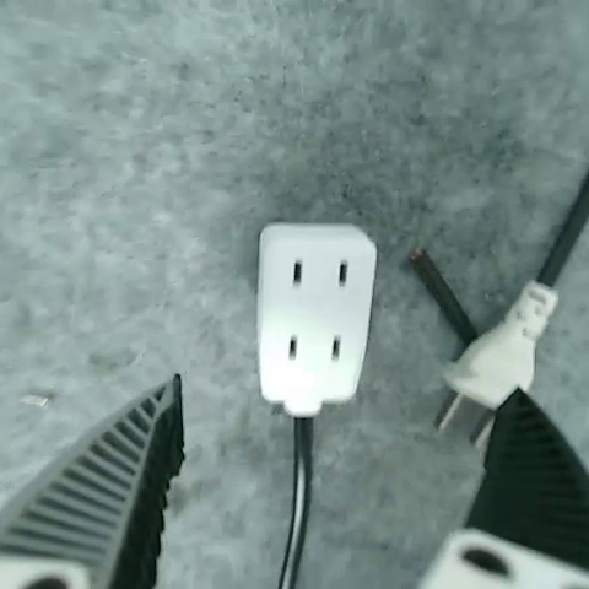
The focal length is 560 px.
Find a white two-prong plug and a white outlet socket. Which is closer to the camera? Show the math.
White two-prong plug: at (496, 363), depth ≈ 14.9 cm
White outlet socket: at (315, 313), depth ≈ 12.7 cm
Depths: 12.7 < 14.9
Closer: white outlet socket
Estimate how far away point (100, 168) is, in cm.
14.4
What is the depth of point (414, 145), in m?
0.140
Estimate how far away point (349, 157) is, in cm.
14.1
